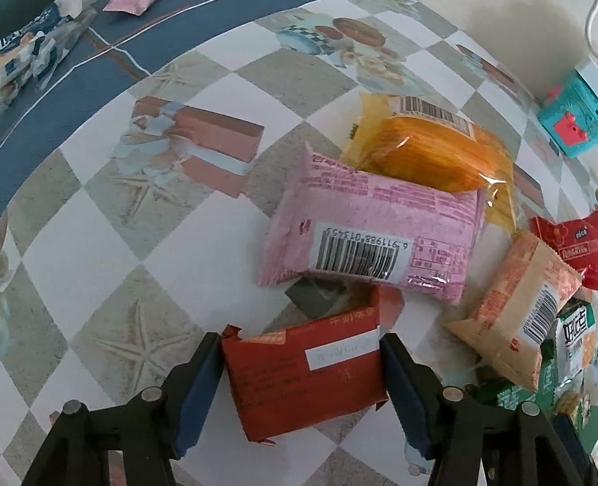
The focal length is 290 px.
Prompt: Along the viewing direction, how far away is the point at [317, 82]?
A) 3.7 centimeters
B) 8.1 centimeters
C) 17.6 centimeters
Response: C

Prompt: Along the viewing direction, how far away is the point at [414, 303]?
A) 9.7 centimeters
B) 14.0 centimeters
Response: B

Prompt: Along the viewing direction, how far away is the beige pack near [519, 308]?
A) 11.3 centimeters
B) 6.0 centimeters
Response: A

Prompt: Along the viewing direction, how far away is the dark red snack pack near [304, 378]?
A) 9.4 centimeters
B) 0.9 centimeters
C) 4.3 centimeters
D) 2.0 centimeters
Response: A

